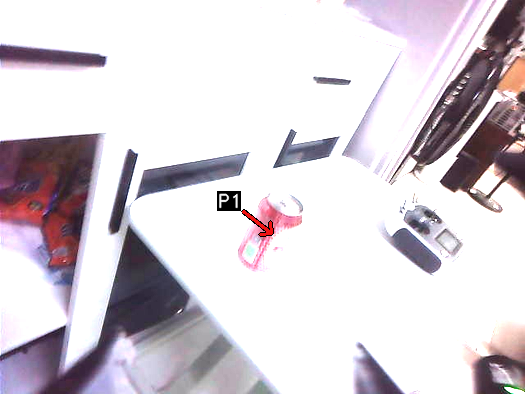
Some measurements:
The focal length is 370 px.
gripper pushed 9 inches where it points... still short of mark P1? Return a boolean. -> True
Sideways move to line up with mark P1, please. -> Right: 0.3 inches
